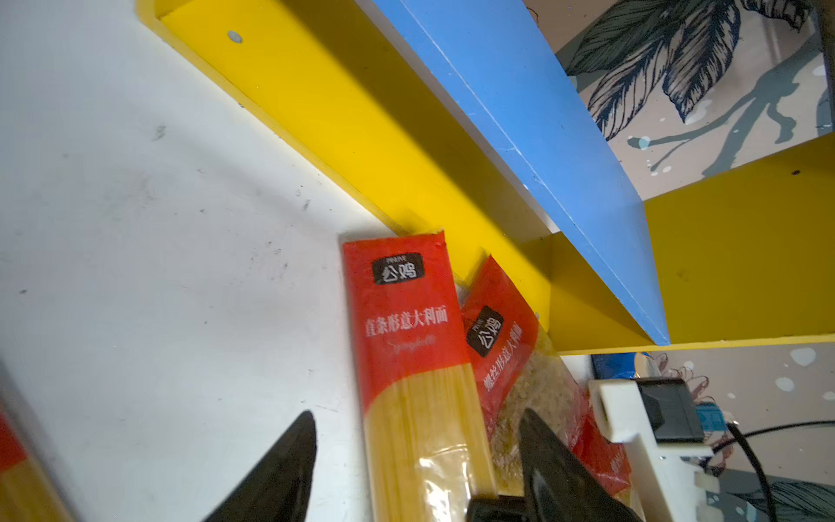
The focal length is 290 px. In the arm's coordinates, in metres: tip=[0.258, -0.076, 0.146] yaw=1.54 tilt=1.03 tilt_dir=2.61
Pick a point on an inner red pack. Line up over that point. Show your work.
Inner red pack: at (407, 329)
Going straight down, the gripper lands at: (279, 403)
Error right in the picture ≈ 0.070 m
Error up in the picture ≈ 0.046 m
Picture right, in the arm's axes = (cos(yaw), sin(yaw)) = (cos(1.54), sin(1.54)) = (0.031, 1.000)
Picture up, in the arm's axes = (-sin(yaw), cos(yaw)) = (-1.000, 0.031)
Move = error right · picture right + error up · picture up = 0.070 · (0.031, 1.000) + 0.046 · (-1.000, 0.031) = (-0.044, 0.071) m
Target = tip + move = (0.258, -0.076) + (-0.044, 0.071) = (0.214, -0.005) m
Distance to move = √((-0.044)² + 0.071²) = 0.084 m
Lined up already (within 0.02 m)? 0.084 ≥ 0.02, so no
